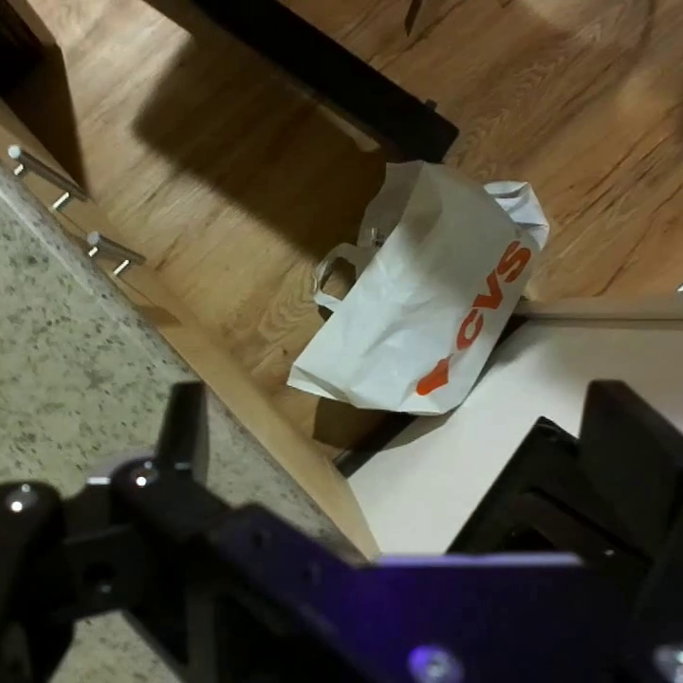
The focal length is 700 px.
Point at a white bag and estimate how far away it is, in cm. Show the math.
Pixel: (434, 295)
Edge pixels: (388, 411), (454, 171)
Apparent size = √((454 − 388)² + (411 − 171)²) = 249 px
Physical size ≈ 33.3 cm
Depth = focal length × physical size ÷ apparent size = 700 × 33.3 ÷ 249 = 93.6 cm
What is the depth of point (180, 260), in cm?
118.3
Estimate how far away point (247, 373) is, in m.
1.190
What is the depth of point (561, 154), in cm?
116.1
